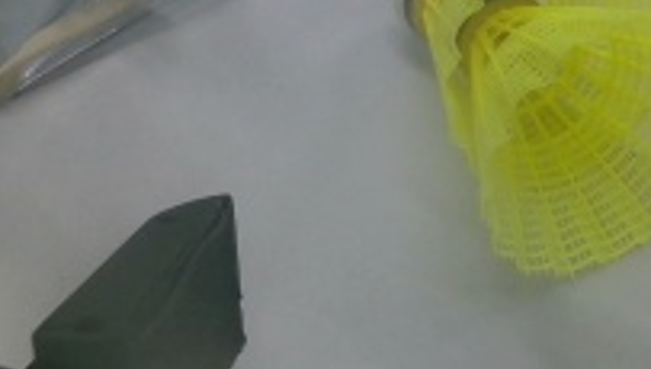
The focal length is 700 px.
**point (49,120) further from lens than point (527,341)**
Yes

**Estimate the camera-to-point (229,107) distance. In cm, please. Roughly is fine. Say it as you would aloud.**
Twenty-three centimetres

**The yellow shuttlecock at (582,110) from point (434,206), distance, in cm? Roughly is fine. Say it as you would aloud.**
Five centimetres

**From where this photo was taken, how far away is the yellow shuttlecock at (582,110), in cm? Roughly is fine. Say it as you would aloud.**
Seventeen centimetres

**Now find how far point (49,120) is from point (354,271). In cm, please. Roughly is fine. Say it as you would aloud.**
Thirteen centimetres

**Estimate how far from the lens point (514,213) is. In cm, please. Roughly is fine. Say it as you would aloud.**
Sixteen centimetres

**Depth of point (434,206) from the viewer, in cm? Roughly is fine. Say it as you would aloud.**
Eighteen centimetres

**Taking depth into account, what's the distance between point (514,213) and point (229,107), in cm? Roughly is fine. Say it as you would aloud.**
Eleven centimetres

